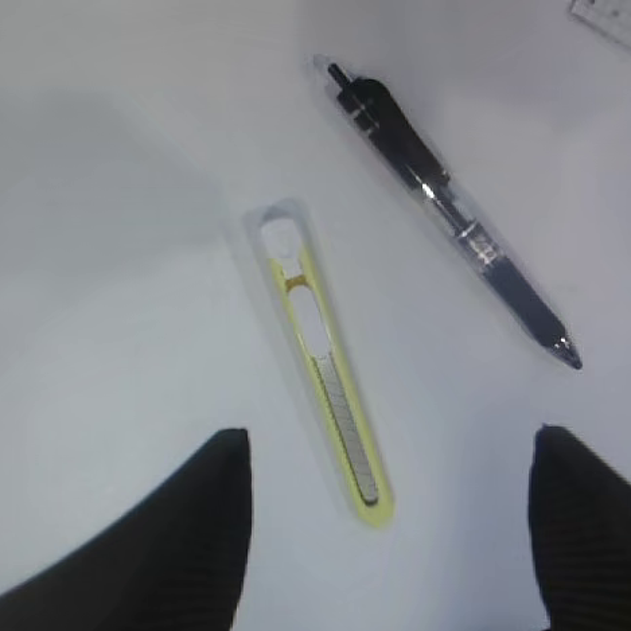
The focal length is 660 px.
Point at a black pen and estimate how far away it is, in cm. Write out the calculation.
Pixel: (366, 100)
Edge pixels: (348, 75), (561, 360)
Apparent size = sqrt((561 - 348)^2 + (360 - 75)^2) = 356 px
True size ≈ 13.4 cm
Distance = focal length * true size / apparent size = 660 * 13.4 / 356 = 24.8 cm
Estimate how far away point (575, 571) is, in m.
0.097
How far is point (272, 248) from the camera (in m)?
0.238
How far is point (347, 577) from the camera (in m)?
0.272
